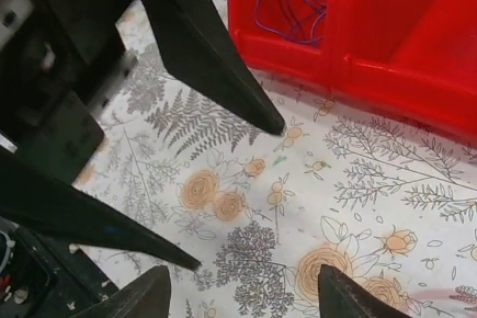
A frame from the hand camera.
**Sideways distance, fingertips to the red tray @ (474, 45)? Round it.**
0.16 m right

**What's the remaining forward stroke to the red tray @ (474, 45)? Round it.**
0.22 m

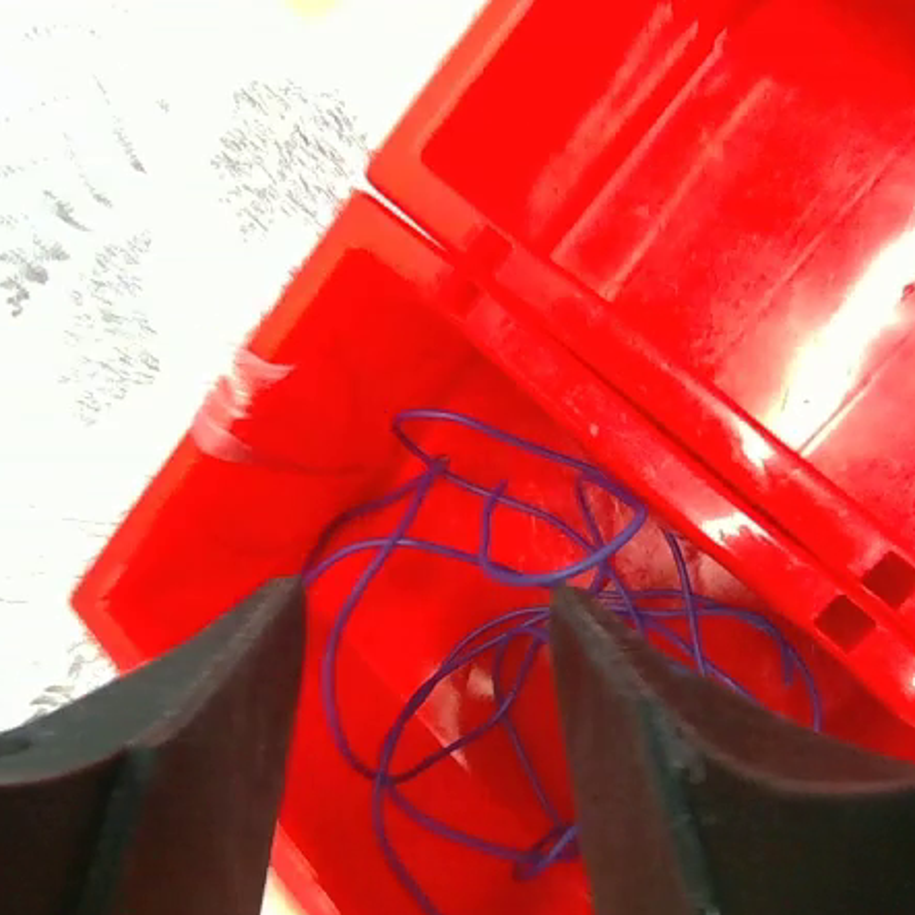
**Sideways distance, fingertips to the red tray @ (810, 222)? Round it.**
0.09 m right

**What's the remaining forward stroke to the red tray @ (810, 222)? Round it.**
0.10 m

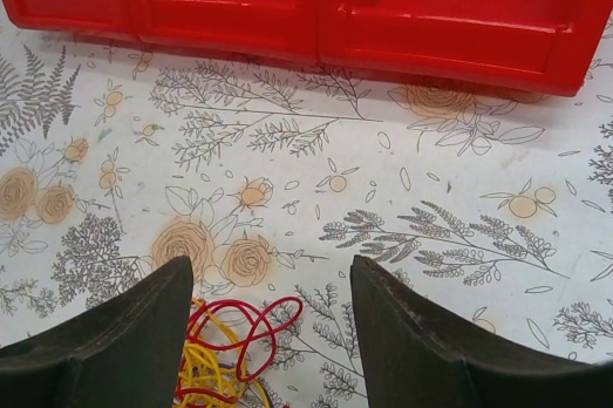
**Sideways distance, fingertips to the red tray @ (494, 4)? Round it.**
0.12 m right

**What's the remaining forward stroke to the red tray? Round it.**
0.16 m

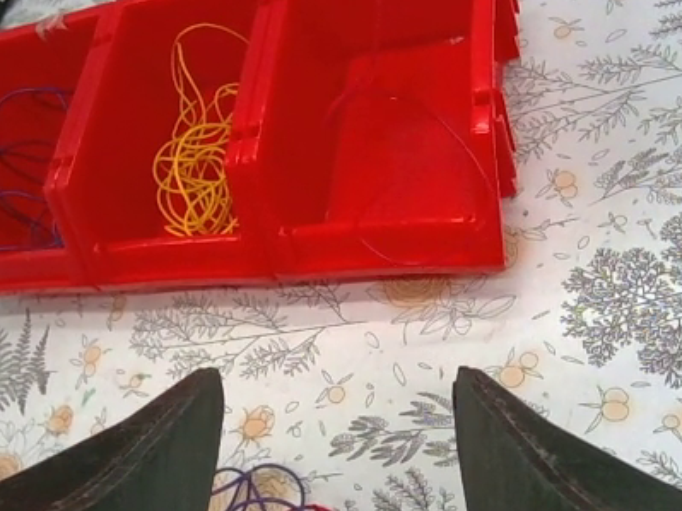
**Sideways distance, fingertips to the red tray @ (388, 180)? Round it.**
0.03 m right

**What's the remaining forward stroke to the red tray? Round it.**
0.22 m

